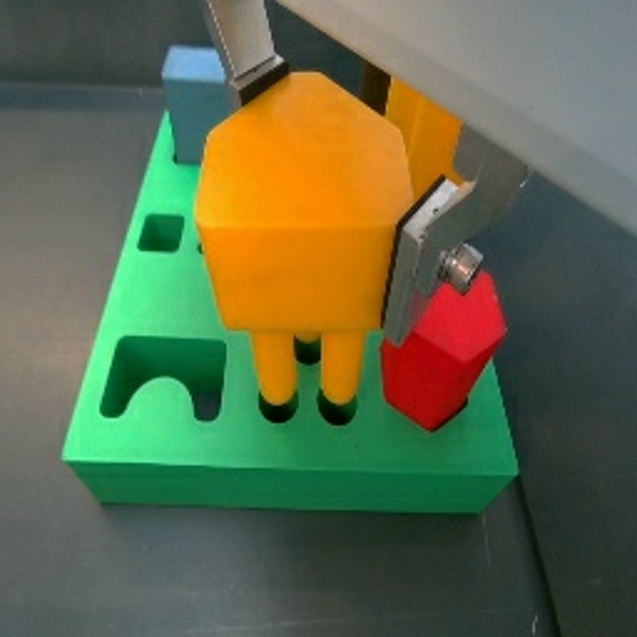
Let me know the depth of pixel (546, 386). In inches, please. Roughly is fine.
10 inches
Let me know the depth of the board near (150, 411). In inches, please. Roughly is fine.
8 inches
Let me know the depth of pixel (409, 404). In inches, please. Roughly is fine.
8 inches
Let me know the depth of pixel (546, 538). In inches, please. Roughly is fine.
9 inches
